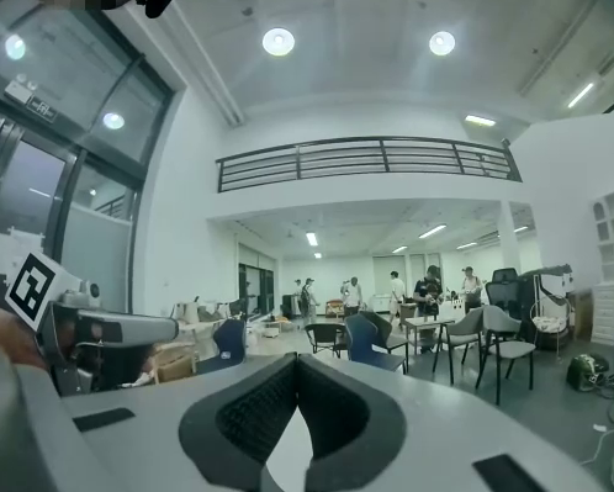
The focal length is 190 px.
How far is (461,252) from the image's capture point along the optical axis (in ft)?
20.791

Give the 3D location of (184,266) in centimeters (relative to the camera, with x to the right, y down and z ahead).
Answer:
(-199.6, 31.9, 265.3)

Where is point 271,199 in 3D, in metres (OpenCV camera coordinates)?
(-0.621, -0.842, 3.242)

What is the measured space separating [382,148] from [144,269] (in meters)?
4.495

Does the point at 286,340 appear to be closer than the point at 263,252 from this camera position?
Yes

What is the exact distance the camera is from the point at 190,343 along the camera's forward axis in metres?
1.446

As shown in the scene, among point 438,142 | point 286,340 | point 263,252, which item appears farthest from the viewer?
point 263,252

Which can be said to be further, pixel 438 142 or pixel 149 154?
pixel 438 142

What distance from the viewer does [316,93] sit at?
145.06 inches

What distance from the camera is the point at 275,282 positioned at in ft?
21.648

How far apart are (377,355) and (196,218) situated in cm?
350.4

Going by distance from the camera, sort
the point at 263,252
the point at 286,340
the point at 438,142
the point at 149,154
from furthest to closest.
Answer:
the point at 263,252, the point at 286,340, the point at 438,142, the point at 149,154

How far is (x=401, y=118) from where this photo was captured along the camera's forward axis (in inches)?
143.88

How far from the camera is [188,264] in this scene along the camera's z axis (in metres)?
2.748

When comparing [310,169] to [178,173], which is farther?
[310,169]

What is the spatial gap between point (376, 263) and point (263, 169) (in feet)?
15.733

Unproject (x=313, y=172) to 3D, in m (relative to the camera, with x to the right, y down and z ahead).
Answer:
(0.139, -1.439, 3.506)

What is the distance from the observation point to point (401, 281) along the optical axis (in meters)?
5.590

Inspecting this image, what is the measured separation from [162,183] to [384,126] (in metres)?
4.421

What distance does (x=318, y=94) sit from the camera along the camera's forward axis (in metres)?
3.706

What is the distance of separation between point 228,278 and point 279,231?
1.961m

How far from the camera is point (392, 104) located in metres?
3.768

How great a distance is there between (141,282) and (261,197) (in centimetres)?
235.2
